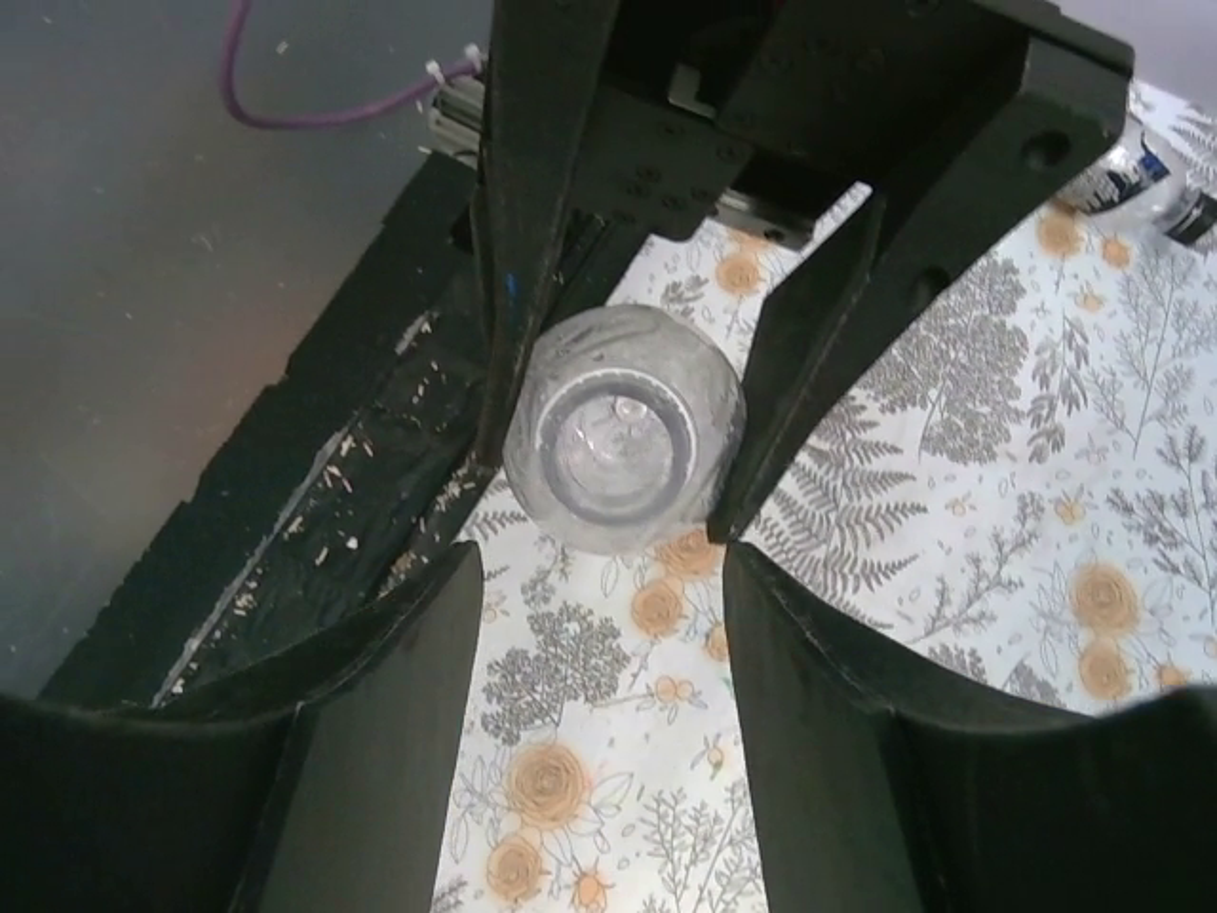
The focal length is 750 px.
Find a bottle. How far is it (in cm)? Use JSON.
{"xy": [628, 423], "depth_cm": 15.3}
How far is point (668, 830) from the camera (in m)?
0.374
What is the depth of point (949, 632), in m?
0.410
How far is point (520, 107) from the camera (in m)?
0.135
